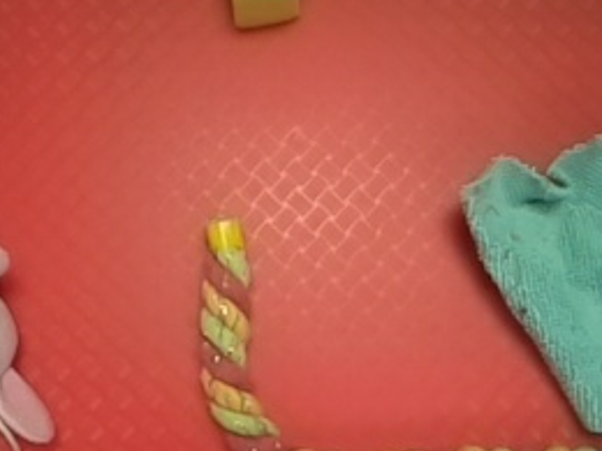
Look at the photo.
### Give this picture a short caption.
Twisted multicolored stick on a red surface

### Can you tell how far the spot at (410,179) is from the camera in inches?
Approximately 11.7 in.

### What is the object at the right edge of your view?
It looks like a teal cloth with a towel-like texture.

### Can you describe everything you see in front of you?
I see a shiny red surface with a woven-looking diamond pattern, and a twisted stick in pink, green and orange with a yellow end lies on it near the bottom. A teal cloth is on the right, and part of a smooth pink object shows at the left edge. A yellowish, block-like piece is cut off at the top, and small bits of something yellowish show along the bottom edge.

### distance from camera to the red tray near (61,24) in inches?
Approximately 12.1 in.

